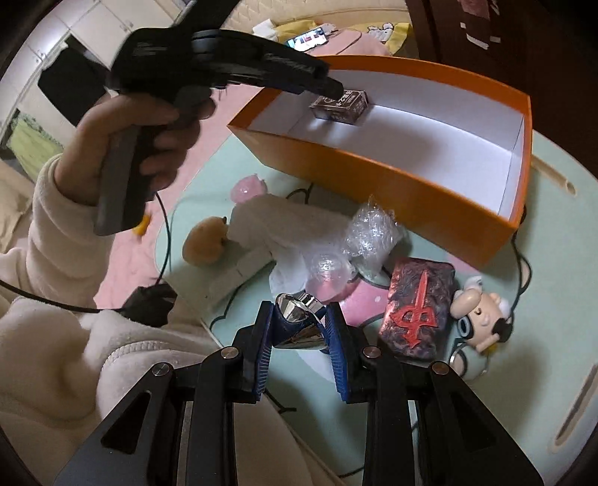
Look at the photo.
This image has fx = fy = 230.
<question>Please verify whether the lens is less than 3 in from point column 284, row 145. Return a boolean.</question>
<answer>false</answer>
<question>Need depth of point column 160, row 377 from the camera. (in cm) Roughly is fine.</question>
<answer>6 cm</answer>
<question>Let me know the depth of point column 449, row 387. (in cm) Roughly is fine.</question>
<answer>5 cm</answer>
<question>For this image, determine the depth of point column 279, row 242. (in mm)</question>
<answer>178 mm</answer>
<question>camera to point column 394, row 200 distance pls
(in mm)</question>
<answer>127 mm</answer>
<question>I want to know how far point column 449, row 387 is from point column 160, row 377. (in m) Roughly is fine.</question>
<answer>0.10 m</answer>
